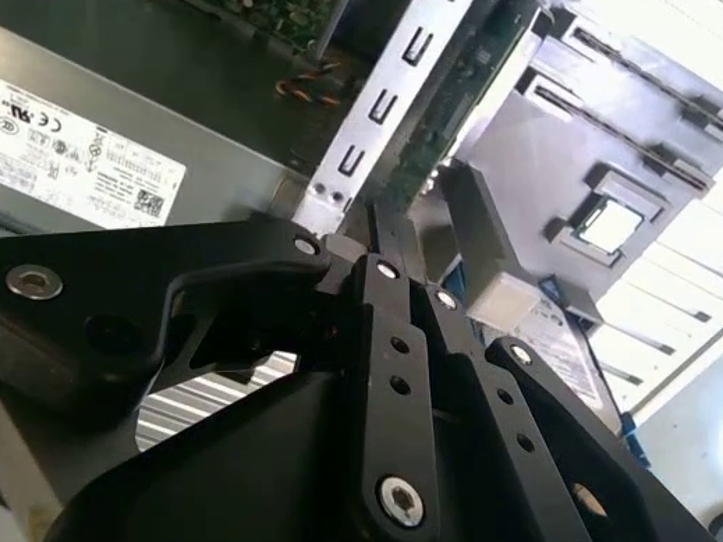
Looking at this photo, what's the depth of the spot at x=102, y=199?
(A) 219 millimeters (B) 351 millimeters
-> (A) 219 millimeters
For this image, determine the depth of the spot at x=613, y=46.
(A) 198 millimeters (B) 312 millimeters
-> (B) 312 millimeters
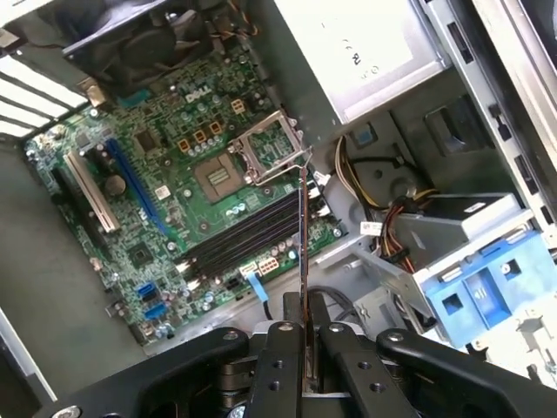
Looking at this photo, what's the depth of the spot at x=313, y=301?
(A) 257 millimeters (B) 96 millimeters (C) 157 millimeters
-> (C) 157 millimeters
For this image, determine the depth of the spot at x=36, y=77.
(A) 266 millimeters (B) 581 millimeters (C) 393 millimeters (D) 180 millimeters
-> (A) 266 millimeters
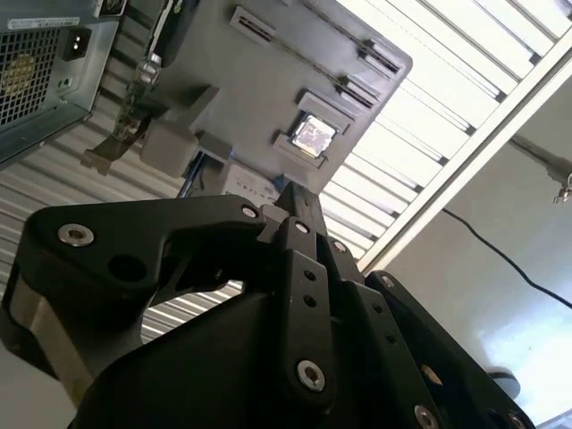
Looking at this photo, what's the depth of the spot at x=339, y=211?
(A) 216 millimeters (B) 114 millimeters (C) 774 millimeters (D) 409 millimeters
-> (D) 409 millimeters
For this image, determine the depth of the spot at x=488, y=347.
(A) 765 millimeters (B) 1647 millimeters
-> (B) 1647 millimeters
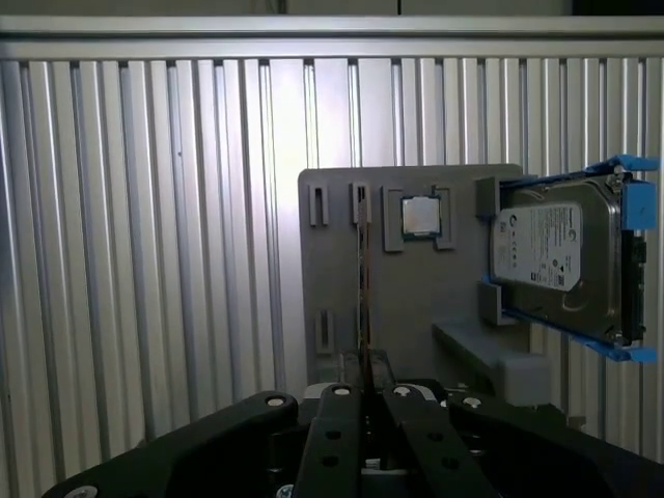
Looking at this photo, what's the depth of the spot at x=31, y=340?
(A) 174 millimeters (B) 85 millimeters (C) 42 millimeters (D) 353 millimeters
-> (D) 353 millimeters
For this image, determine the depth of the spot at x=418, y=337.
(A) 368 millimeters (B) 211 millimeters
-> (A) 368 millimeters
